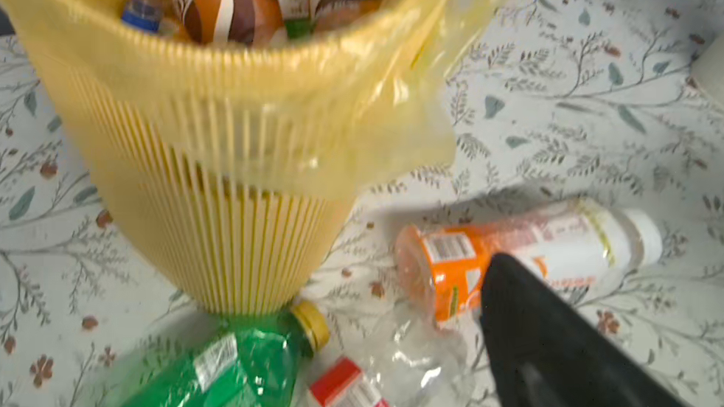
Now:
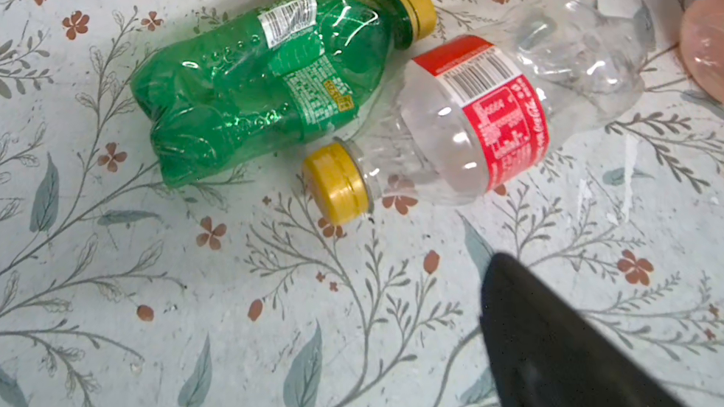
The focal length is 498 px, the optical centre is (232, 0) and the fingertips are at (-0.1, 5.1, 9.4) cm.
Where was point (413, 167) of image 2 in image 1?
out of view
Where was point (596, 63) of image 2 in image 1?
[442, 363]
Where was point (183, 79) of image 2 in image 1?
out of view
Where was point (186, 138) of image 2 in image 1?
out of view
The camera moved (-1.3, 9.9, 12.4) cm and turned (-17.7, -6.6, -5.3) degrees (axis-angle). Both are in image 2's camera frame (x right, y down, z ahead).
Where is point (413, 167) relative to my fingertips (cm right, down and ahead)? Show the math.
Same point in image 1: out of view, so can't triangulate
Depth by eye ≈ 20.7 cm
Right of the camera ≈ 7.5 cm
Down from the camera ≈ 6.5 cm
From the fingertips = (right, down, depth) - fingertips = (7.5, 6.5, 20.7) - (-0.1, 5.1, 9.4) = (7.6, 1.4, 11.3) cm
Between the fingers? no
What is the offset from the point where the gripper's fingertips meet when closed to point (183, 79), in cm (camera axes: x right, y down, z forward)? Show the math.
Same point in image 1: out of view, so can't triangulate
Depth by eye ≈ 22.1 cm
Right of the camera ≈ -2.2 cm
Down from the camera ≈ 3.3 cm
From the fingertips = (right, down, depth) - fingertips = (-2.2, 3.3, 22.1) - (-0.1, 5.1, 9.4) = (-2.1, -1.8, 12.7) cm
Between the fingers? no
